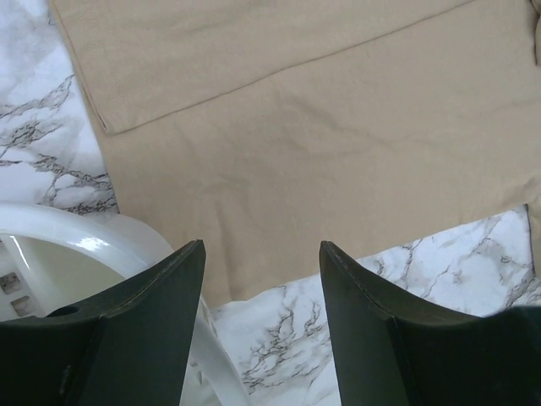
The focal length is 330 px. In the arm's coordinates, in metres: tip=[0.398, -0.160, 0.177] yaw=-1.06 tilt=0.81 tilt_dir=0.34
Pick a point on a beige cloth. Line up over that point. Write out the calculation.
Beige cloth: at (265, 128)
Spot straight below the gripper: (235, 213)
Offset right in the image ≈ 0.028 m
Offset up in the image ≈ 0.076 m
Image right, in the arm's axes = (cos(yaw), sin(yaw)) = (cos(-1.06), sin(-1.06)) = (0.489, -0.872)
Image up, in the arm's axes = (-sin(yaw), cos(yaw)) = (0.872, 0.489)
Move = offset right · image right + offset up · image up = 0.028 · (0.489, -0.872) + 0.076 · (0.872, 0.489) = (0.080, 0.013) m
Goal = tip + move = (0.398, -0.160) + (0.080, 0.013) = (0.478, -0.147) m
Distance to move = √(0.080² + 0.013²) = 0.081 m
Lined up to begin with (within 0.02 m)? 0.081 ≥ 0.02, so no
